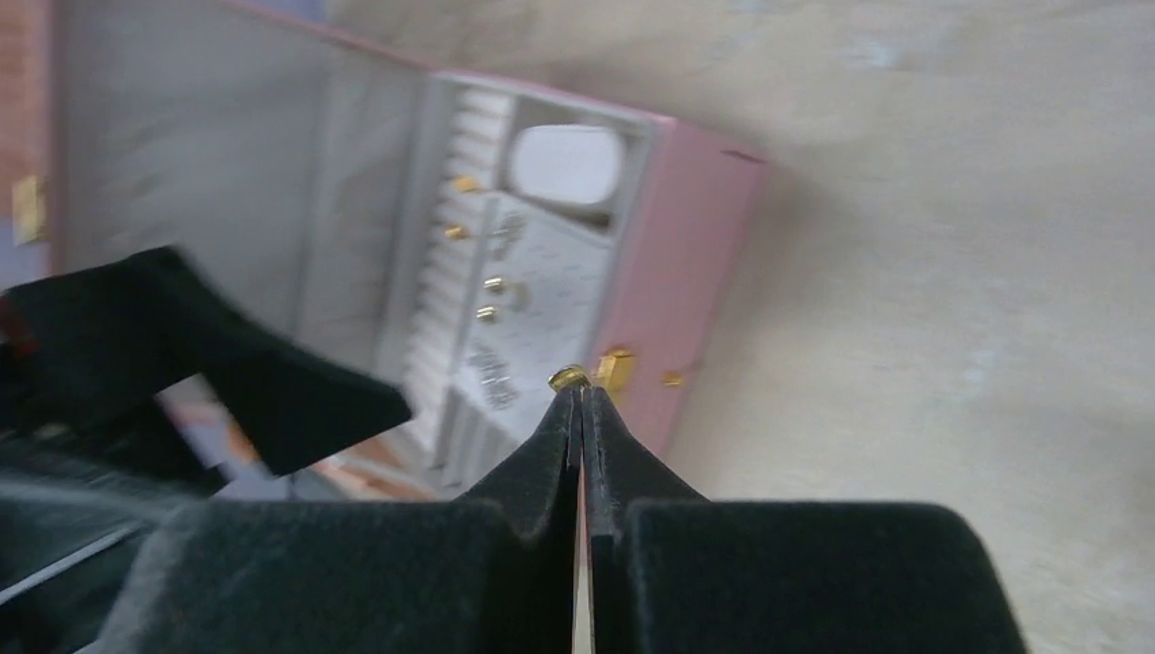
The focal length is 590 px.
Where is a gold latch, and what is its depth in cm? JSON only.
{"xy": [30, 217], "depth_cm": 27.2}
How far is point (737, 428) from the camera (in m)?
0.293
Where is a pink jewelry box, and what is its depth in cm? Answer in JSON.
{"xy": [258, 142], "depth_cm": 31.5}
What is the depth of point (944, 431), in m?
0.228
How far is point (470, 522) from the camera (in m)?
0.033
